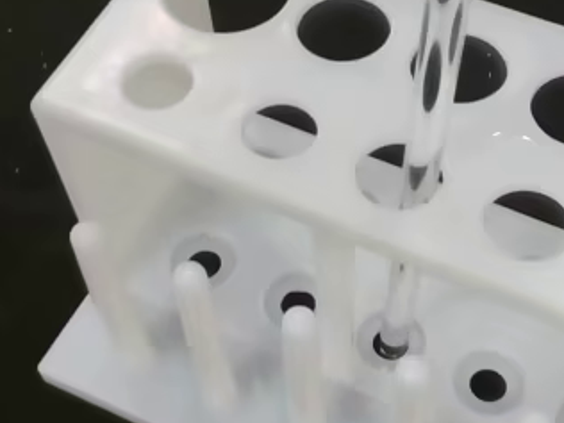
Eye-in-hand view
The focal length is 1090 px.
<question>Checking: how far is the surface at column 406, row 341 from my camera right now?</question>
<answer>It's 30 cm away.</answer>
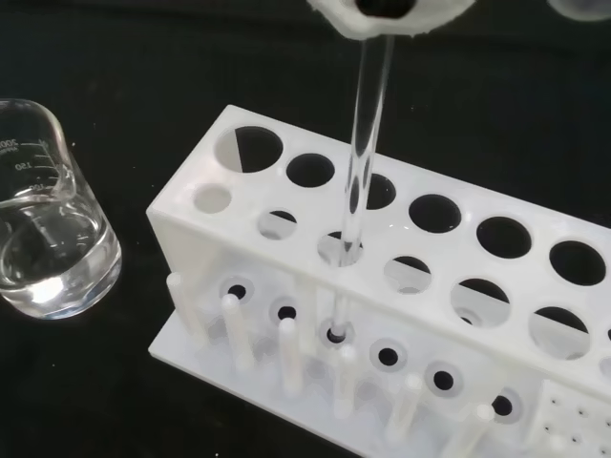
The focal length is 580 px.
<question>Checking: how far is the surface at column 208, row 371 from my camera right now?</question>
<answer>It's 30 cm away.</answer>
